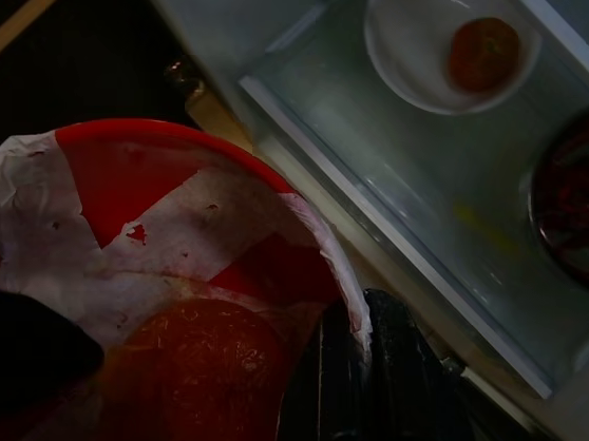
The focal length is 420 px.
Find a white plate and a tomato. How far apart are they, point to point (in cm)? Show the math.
White plate: pixel (412, 23), depth ≈ 37.5 cm
Tomato: pixel (485, 45), depth ≈ 35.7 cm
Offset across the image ≈ 6.4 cm
Depth offset = 37.5 - 35.7 = 1.8 cm
Distance = √(offset across the image² + depth offset²) = √(6.4² + 1.8²) = 6.6 cm
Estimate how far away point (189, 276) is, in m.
0.139
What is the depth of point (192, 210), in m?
0.126
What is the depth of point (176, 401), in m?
0.130
